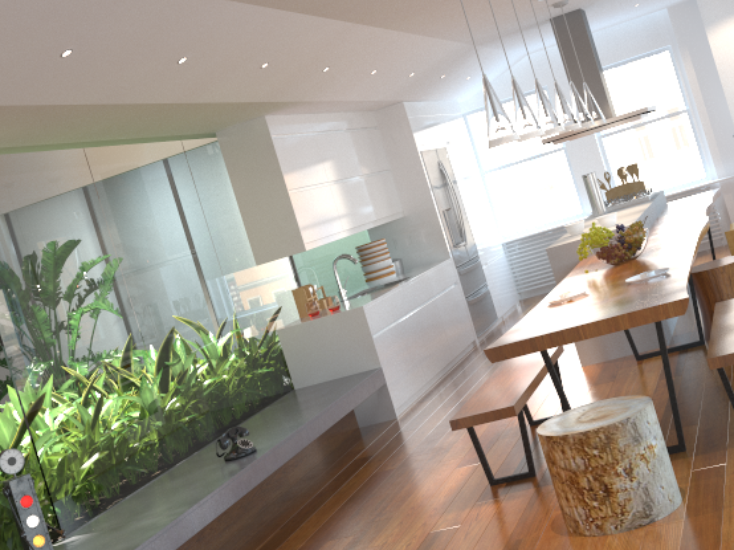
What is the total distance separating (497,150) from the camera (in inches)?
509

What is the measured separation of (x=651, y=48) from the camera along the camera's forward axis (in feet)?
39.8

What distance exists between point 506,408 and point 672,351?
96.9 inches

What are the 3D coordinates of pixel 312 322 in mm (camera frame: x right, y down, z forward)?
(-383, 330, 8218)

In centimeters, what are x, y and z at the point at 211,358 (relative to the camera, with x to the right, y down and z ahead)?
(-97, 52, 736)

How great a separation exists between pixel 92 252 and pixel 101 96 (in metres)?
1.27

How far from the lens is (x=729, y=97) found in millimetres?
11448

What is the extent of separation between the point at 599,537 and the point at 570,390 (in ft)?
9.45

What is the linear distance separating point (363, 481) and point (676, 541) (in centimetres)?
266

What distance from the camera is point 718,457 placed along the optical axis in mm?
4935

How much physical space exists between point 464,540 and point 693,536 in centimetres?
109

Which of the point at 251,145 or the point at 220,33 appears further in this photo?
the point at 251,145

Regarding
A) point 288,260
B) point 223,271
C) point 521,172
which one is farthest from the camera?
point 521,172

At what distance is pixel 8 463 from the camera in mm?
4742

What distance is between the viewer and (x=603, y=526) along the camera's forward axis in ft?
14.5

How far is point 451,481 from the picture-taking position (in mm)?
5939

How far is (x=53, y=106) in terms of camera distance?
518 cm

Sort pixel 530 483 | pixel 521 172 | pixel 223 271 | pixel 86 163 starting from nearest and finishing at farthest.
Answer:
pixel 530 483 < pixel 86 163 < pixel 223 271 < pixel 521 172

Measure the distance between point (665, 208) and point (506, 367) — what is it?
4068 mm

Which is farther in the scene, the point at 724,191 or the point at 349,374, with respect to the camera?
the point at 724,191

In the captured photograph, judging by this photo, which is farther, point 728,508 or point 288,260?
point 288,260

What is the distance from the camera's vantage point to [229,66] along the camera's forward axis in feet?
20.5

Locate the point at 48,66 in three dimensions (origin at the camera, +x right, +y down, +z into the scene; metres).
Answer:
(-1.28, -0.84, 4.72)
